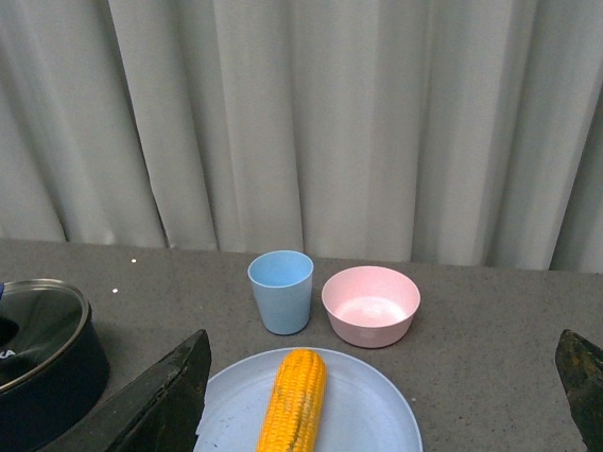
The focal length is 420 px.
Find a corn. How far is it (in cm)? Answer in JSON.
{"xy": [289, 432], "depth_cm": 34.7}
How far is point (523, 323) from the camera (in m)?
0.54
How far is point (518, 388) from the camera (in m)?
0.45
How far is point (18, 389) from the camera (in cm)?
35.3
